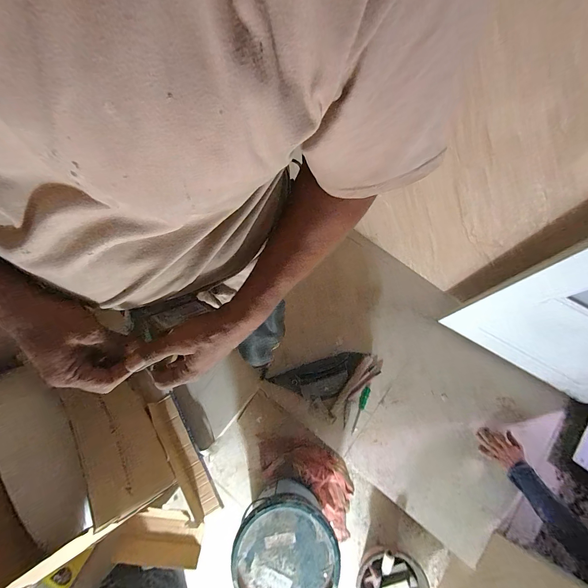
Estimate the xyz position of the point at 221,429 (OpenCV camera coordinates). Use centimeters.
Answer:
(-28.8, 53.6, 117.8)

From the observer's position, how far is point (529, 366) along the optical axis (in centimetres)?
118.5

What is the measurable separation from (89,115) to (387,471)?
130.5 cm

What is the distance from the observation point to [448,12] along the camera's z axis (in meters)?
0.153

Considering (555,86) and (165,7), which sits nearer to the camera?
(165,7)

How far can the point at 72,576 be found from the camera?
101.2cm

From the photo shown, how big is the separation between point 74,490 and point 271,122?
3.530 ft

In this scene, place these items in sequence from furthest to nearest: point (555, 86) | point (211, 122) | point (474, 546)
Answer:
point (474, 546) > point (555, 86) > point (211, 122)

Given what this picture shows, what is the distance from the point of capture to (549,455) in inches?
45.88

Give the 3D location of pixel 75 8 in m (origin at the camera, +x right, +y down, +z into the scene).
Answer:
(-0.084, -0.110, 0.119)

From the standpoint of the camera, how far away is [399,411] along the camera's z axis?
3.966 ft

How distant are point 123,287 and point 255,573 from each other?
0.952m

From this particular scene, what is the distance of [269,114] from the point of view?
0.531ft

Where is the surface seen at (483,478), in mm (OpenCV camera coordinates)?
(710, 694, 1121)

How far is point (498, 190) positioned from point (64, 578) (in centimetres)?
185.0

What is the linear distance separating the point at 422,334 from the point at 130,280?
1.277 metres

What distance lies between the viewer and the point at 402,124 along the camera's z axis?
0.229 m

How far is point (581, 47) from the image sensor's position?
0.556 m

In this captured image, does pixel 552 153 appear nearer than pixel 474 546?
Yes

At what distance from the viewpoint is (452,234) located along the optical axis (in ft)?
3.556

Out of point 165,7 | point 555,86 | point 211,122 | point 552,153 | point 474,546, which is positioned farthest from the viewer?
point 474,546

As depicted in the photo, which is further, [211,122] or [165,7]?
[211,122]

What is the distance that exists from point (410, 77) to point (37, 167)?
0.251 m
